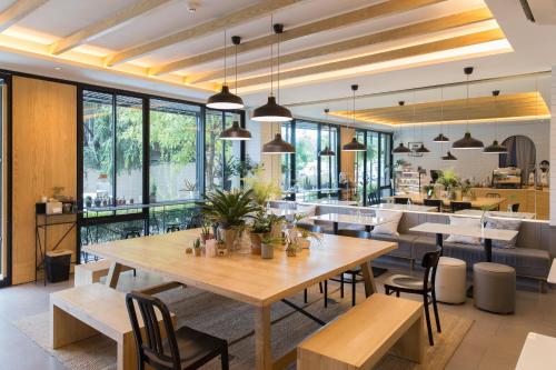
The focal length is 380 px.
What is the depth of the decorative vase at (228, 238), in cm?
330.5
